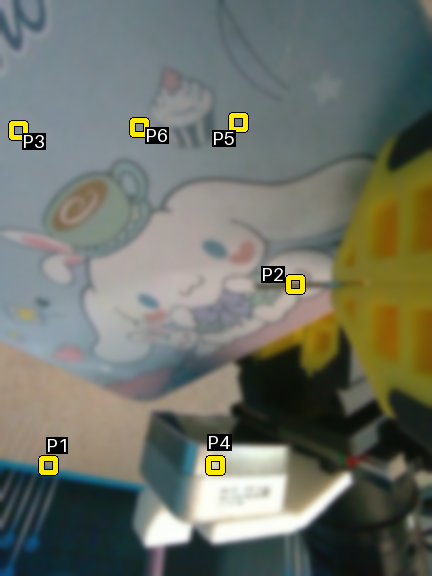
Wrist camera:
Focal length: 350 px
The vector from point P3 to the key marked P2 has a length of eight centimetres.
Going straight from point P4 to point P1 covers fifty-six centimetres.
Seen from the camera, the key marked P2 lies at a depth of eleven centimetres.
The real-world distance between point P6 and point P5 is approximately two centimetres.
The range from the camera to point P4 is eleven centimetres.
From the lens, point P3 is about eight centimetres away.
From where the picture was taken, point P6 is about eight centimetres away.
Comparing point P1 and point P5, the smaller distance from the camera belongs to point P5.
